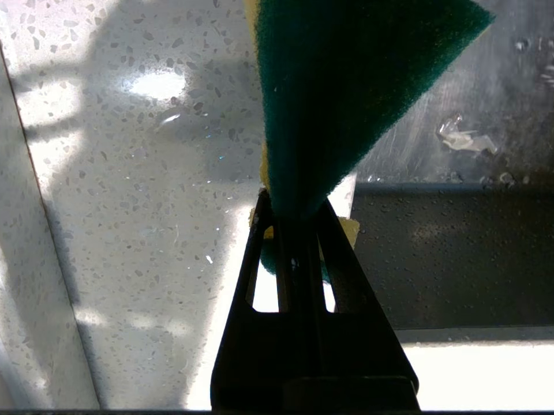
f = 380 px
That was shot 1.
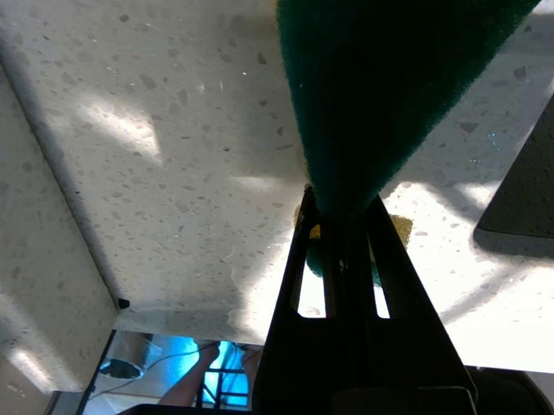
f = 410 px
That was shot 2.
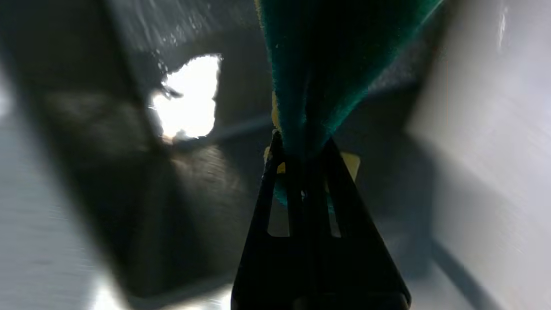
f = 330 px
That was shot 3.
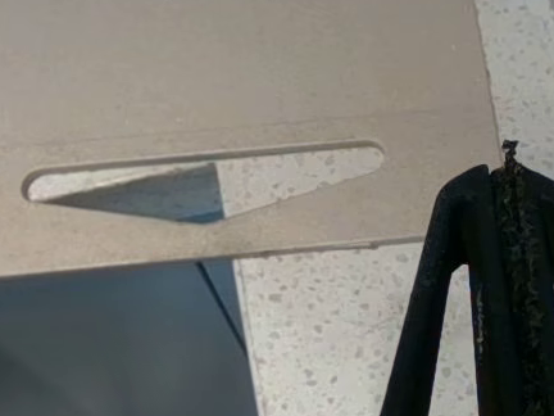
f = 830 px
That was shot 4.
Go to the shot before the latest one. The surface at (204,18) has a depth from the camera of 34.6 centimetres.
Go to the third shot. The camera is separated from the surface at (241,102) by 38.3 centimetres.
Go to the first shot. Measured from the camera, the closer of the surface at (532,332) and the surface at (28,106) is the surface at (28,106).
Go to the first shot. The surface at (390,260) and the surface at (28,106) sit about 28.8 centimetres from each other.
